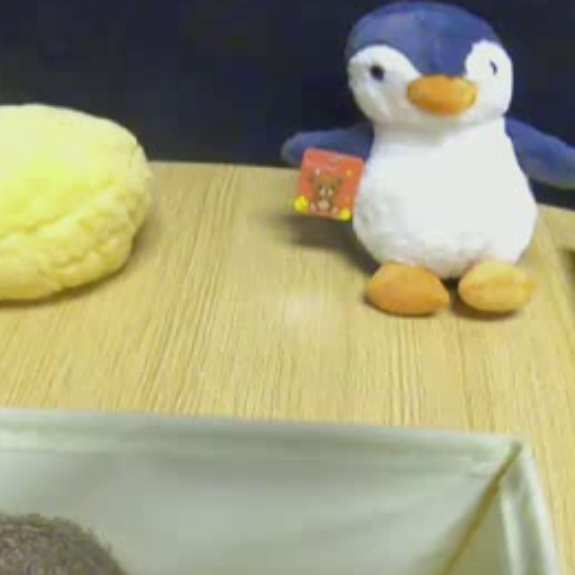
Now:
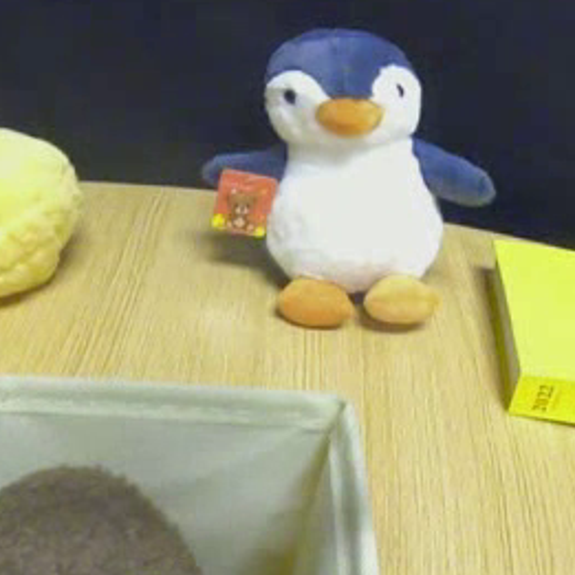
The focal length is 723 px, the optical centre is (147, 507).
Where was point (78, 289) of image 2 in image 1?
[152, 277]
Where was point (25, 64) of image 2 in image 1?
[74, 41]
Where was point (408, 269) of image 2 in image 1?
[503, 254]
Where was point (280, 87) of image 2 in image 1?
[366, 62]
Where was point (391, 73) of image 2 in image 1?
[482, 49]
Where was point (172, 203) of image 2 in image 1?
[245, 183]
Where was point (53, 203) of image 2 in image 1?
[125, 187]
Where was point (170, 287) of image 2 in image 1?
[251, 273]
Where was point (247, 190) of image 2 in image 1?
[332, 171]
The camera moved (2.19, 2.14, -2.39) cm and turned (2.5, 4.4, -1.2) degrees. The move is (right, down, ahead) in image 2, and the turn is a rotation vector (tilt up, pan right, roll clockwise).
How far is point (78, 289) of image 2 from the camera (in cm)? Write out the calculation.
Same point in image 1: (152, 277)
Lens distortion: too large to triangulate
Estimated depth ~ 49.9 cm
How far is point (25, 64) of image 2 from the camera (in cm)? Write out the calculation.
Same point in image 1: (74, 41)
Lens distortion: too large to triangulate
Estimated depth ~ 61.9 cm
